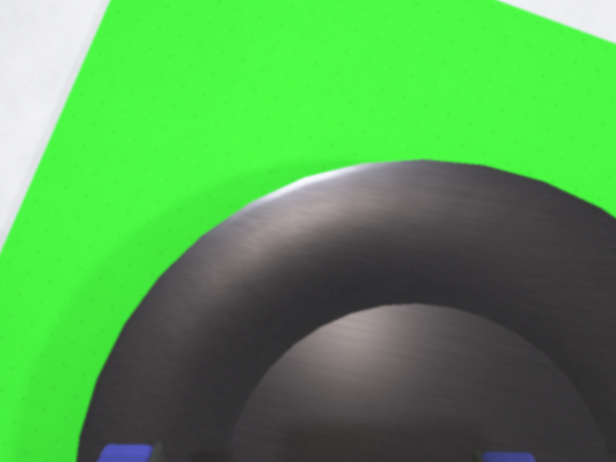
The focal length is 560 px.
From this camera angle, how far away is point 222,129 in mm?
235

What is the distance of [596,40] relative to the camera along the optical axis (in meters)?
0.231

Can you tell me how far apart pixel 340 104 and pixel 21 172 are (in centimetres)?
14.0

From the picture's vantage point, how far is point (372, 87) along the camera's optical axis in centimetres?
23.3

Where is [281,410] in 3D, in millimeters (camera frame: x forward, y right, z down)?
(220, -11, 72)

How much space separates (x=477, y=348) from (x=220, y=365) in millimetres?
102

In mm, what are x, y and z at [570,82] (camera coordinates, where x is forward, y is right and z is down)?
(230, 107, -61)

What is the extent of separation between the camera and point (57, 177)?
23.6cm

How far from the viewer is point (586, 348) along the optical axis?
21.3 centimetres

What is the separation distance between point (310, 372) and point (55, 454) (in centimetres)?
11.1

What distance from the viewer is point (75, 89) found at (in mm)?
239

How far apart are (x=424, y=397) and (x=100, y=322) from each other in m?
0.136

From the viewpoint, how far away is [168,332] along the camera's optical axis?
215mm

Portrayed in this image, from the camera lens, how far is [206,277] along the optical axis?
0.707 feet
